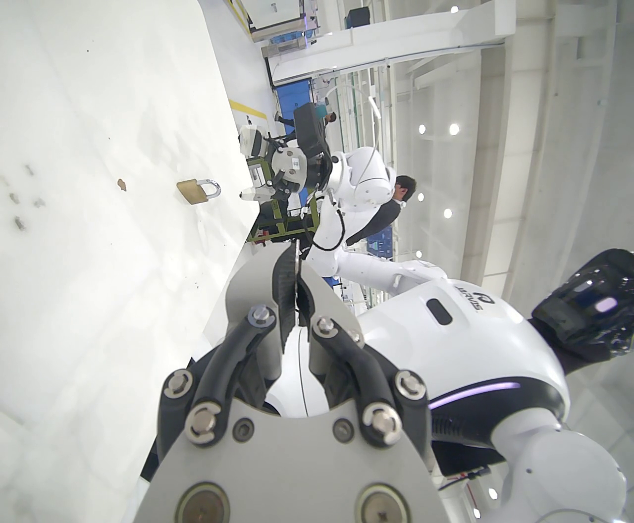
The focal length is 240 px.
Question: Does pixel (414,223) fall at a range of less than 200 cm from the camera? Return a boolean.
Answer: False

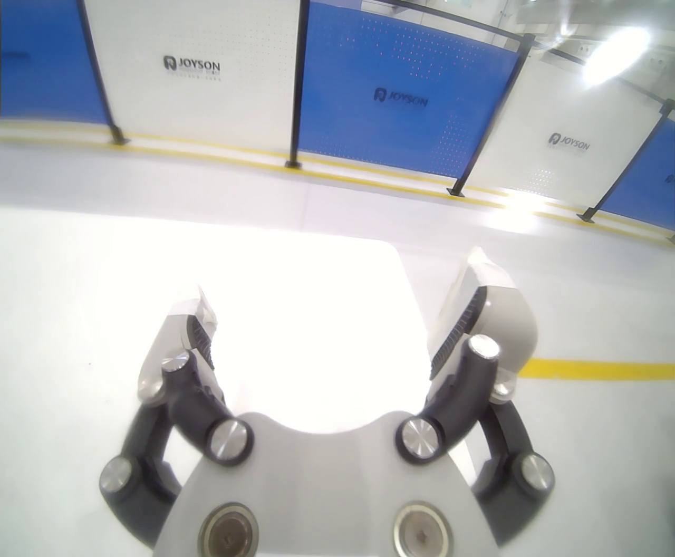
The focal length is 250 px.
Question: Does pixel (286,267) fall at a range of less than 90 cm from the camera? Return a boolean.
Answer: True

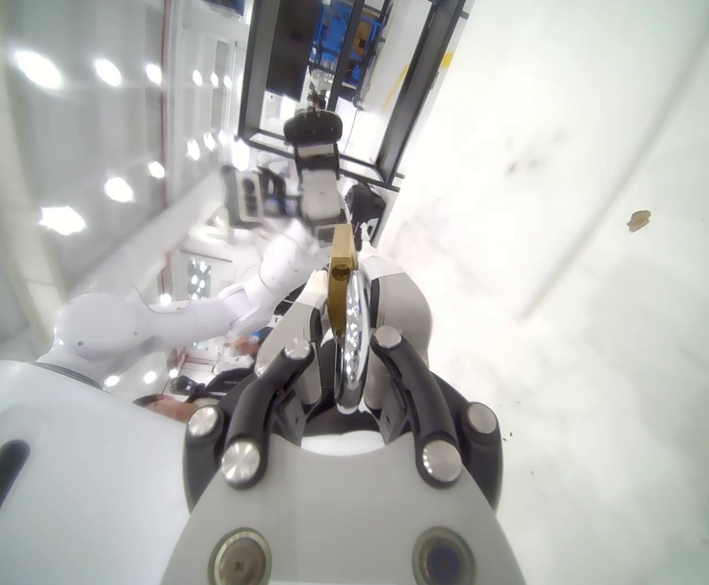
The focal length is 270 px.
Question: Does pixel (529,139) fall at a range of less than 18 cm from the camera? Return a boolean.
Answer: False

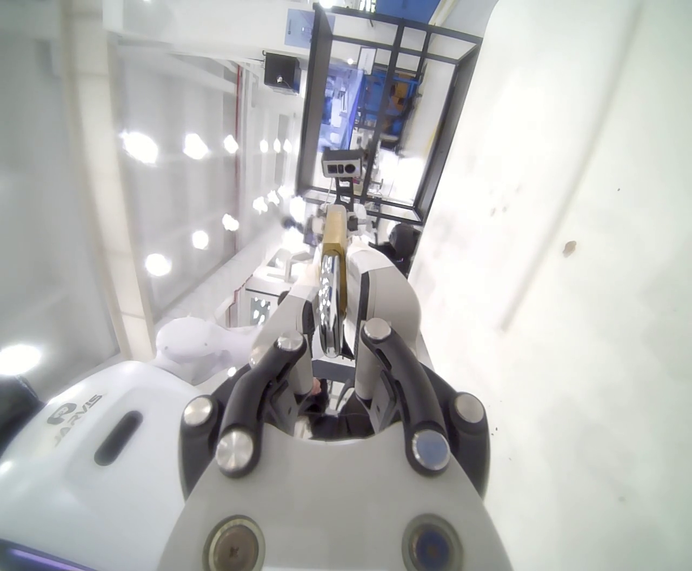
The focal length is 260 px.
Question: Does pixel (435,318) fall at a range of less than 90 cm from the camera? Return a boolean.
Answer: True

